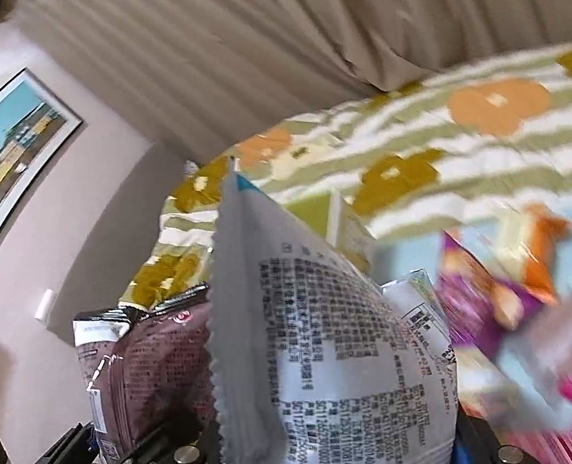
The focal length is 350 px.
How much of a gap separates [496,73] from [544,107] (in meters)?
0.28

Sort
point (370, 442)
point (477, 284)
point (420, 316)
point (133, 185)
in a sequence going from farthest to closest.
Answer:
point (133, 185) → point (477, 284) → point (420, 316) → point (370, 442)

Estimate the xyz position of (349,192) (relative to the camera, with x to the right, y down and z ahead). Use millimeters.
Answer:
(174, -113, 969)

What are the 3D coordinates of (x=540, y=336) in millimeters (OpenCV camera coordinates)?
(234, 88, 247)

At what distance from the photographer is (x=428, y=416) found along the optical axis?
7.1cm

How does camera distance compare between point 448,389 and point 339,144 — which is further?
point 339,144

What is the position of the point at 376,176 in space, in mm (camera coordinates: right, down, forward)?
(234, -152, 900)

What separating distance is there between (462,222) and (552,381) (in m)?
0.48

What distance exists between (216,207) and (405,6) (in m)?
1.03

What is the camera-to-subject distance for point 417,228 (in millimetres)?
695

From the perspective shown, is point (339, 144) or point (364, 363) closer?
point (364, 363)

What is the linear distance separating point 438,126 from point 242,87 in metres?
0.87

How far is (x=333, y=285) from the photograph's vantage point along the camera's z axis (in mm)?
77

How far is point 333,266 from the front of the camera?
8.0cm

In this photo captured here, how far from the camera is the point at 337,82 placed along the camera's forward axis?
131.0cm

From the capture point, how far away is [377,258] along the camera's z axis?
46.6 cm

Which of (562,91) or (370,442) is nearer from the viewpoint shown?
(370,442)

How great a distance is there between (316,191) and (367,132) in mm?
266

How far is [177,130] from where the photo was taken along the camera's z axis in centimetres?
161.8

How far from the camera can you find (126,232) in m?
1.42

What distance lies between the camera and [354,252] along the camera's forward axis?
0.41m

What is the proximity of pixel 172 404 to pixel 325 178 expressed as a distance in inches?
38.82

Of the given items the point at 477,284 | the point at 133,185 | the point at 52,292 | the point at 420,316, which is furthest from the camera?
the point at 133,185
